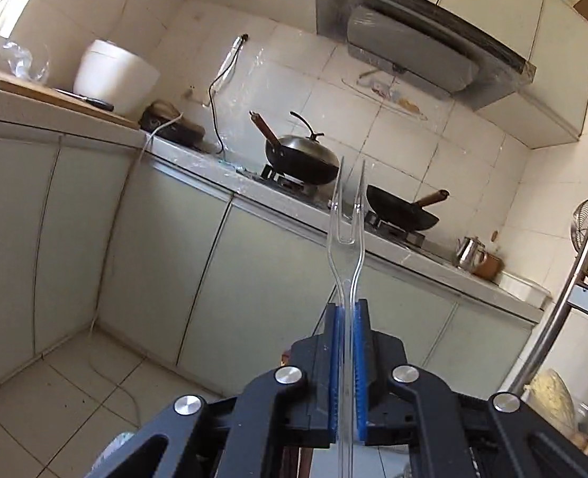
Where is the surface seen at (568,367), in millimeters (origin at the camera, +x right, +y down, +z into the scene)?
(857, 434, 706)

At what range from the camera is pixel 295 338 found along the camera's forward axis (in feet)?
3.38

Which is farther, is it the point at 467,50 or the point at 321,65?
the point at 321,65

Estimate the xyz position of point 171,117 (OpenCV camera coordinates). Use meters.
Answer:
(-0.478, -0.447, 1.110)

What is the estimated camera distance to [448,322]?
0.98 meters

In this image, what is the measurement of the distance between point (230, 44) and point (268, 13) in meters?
0.25

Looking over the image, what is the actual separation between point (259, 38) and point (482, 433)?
1760mm

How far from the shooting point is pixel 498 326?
963mm

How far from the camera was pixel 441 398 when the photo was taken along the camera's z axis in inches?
2.60

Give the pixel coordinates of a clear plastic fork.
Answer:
(346, 259)

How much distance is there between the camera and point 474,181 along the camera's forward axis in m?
1.45

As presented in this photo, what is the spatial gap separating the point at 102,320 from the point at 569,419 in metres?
1.48

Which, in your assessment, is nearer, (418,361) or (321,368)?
(321,368)

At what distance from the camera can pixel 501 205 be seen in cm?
144.5

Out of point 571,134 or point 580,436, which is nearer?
point 580,436

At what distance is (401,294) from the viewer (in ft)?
3.21

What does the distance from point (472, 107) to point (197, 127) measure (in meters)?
1.33

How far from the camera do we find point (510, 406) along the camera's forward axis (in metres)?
0.06
